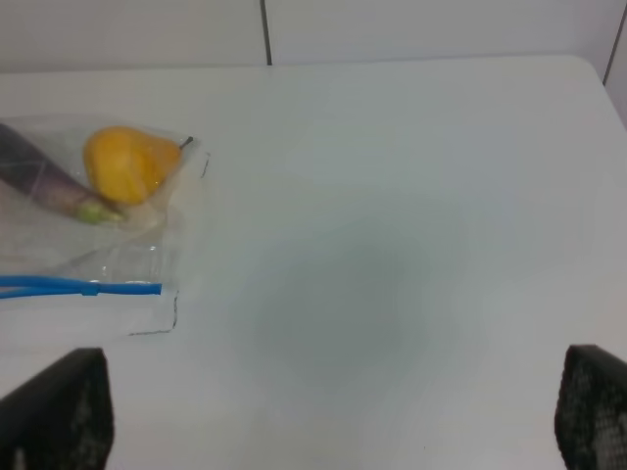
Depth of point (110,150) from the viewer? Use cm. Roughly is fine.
About 52 centimetres from the camera.
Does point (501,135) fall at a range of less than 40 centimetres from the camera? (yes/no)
no
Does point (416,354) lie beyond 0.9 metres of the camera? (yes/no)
no
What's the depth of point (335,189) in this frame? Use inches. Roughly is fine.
Roughly 21 inches.
